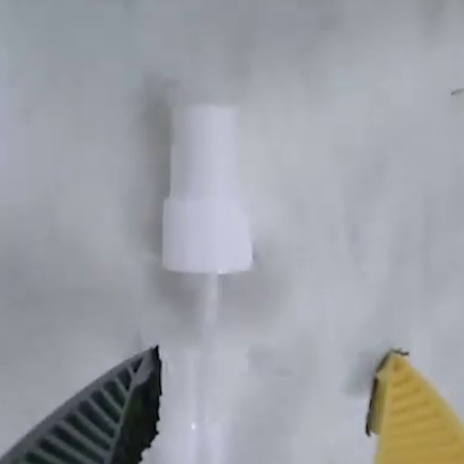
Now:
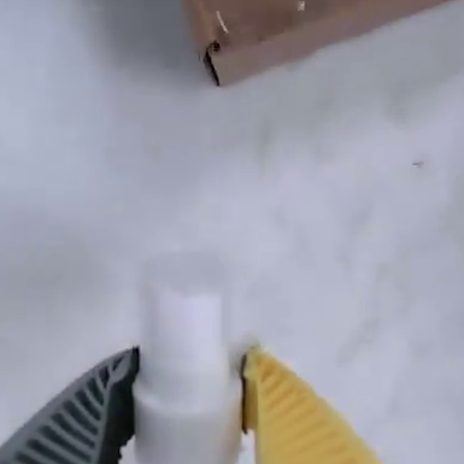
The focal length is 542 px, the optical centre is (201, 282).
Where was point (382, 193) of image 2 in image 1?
[403, 131]
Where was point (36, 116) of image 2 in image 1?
out of view
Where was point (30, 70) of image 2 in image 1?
out of view
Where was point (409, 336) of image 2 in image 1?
[429, 317]
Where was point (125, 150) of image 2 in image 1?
[46, 78]
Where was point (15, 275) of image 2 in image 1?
out of view
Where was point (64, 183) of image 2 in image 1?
out of view
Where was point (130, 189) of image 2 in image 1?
[58, 135]
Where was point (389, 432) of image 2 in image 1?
hidden
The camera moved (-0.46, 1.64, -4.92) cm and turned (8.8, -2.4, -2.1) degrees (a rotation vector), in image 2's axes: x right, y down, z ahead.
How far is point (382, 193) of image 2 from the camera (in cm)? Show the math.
In image 1: (403, 131)
Lens distortion: small
With the camera's turn undone = (403, 131) rotated by (-8.8, 2.4, 2.1) degrees = (427, 224)
Disparity in x = 427 − 382 = 45 px
Pixels from centre = 427 − 201 = 226 px
Depth = (focal length × move right − pixels from centre × move ahead) / disparity = (542 × (-0.46) − 226 × (-4.92)) / 45 = (-249.32 − (-1111.92)) / 45 = 862.6 / 45 = 19.2 cm
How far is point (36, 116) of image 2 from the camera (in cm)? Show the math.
In image 1: out of view, so can't triangulate
Depth by eye ≈ 19.8 cm
